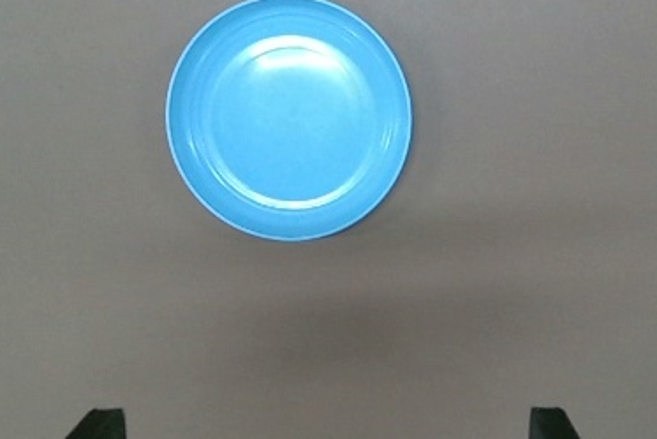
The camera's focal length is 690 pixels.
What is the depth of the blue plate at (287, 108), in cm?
55.5
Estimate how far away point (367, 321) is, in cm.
59.1
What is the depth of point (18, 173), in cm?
57.8
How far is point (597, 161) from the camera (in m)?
0.571
